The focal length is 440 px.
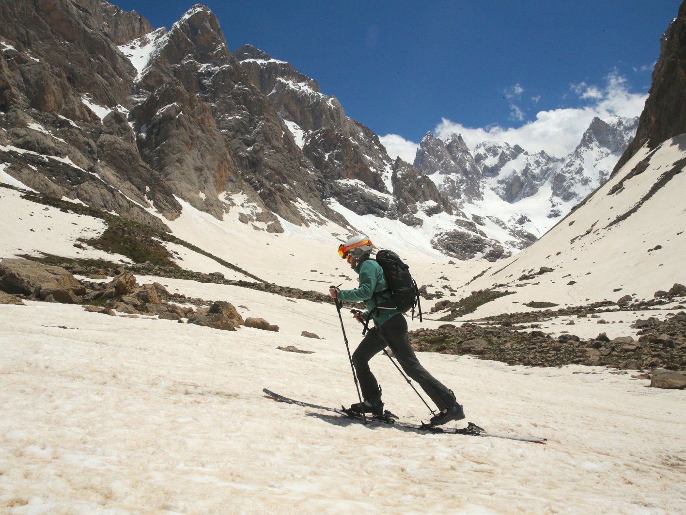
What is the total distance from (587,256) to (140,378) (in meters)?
48.5

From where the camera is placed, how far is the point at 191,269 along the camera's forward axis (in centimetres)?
4500

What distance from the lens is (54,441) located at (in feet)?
14.5

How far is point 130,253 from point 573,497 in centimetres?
3985

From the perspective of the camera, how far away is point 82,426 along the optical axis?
493 cm

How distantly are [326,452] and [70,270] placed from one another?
2268cm

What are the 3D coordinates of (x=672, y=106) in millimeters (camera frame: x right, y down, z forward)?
(49635, -22718, 67923)

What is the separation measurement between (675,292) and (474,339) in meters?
15.1

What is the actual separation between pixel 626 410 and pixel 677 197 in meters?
49.7

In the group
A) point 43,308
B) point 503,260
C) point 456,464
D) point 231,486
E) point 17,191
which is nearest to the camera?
point 231,486

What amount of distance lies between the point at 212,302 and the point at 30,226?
23.5 meters

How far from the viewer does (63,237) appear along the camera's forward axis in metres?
35.9

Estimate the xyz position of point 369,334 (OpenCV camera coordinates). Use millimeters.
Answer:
(447, 1301, 7430)

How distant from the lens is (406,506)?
153 inches

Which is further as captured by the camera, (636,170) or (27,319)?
(636,170)

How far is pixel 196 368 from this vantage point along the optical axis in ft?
29.8

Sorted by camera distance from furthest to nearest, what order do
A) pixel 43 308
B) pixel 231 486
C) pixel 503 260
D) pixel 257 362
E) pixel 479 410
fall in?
pixel 503 260 > pixel 43 308 > pixel 257 362 > pixel 479 410 > pixel 231 486

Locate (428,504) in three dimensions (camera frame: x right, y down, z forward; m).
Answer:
(0.76, 2.21, 3.95)

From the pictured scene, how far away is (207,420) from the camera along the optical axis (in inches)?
230

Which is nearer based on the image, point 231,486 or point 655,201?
point 231,486

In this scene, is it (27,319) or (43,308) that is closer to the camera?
(27,319)

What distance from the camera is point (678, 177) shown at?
52026mm

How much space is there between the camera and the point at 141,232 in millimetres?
47218
